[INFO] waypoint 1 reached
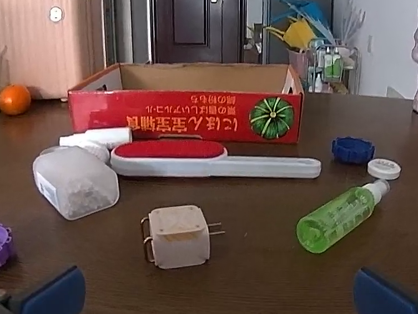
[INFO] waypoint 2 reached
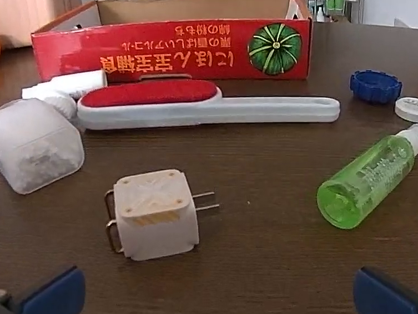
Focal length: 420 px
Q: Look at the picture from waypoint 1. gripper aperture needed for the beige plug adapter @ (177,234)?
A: 4.9 centimeters
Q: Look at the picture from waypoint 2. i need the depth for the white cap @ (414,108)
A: 36.3 centimeters
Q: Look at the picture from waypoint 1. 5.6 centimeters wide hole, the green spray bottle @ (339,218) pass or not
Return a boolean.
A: True
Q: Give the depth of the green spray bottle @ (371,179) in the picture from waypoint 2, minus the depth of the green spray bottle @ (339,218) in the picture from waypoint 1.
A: -9.2 centimeters
